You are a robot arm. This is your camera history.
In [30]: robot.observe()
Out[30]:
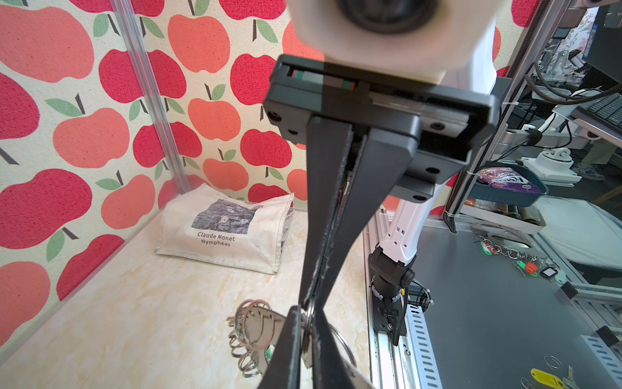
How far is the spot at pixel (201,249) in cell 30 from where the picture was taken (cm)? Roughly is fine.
Roughly 60 cm
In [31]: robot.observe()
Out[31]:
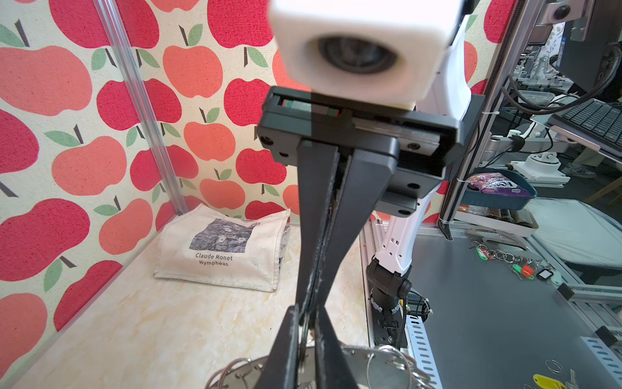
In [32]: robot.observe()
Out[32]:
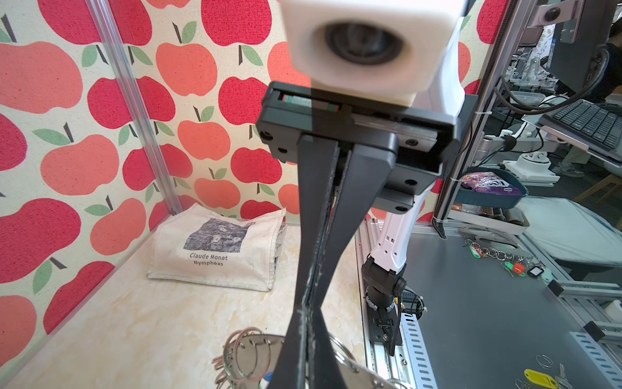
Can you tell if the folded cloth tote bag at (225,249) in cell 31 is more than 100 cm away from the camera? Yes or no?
No
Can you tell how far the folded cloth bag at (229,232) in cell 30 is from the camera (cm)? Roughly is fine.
Roughly 60 cm
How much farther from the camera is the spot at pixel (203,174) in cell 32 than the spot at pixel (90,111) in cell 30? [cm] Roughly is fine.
25 cm
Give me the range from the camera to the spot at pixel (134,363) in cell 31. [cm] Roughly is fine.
Roughly 46 cm
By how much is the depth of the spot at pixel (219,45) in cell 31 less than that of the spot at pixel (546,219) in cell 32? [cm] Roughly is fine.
29 cm
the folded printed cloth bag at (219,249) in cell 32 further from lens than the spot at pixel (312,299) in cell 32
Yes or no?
Yes
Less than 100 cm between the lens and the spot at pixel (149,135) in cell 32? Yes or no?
Yes
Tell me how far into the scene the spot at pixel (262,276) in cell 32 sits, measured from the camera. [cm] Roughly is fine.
Roughly 60 cm
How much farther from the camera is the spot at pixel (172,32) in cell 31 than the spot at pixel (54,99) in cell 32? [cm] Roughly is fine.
9 cm
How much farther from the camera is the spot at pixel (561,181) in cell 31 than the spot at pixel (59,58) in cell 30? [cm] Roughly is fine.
46 cm
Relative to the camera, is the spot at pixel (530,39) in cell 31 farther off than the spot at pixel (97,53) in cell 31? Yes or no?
No
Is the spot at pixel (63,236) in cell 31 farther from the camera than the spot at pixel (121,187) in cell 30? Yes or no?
No
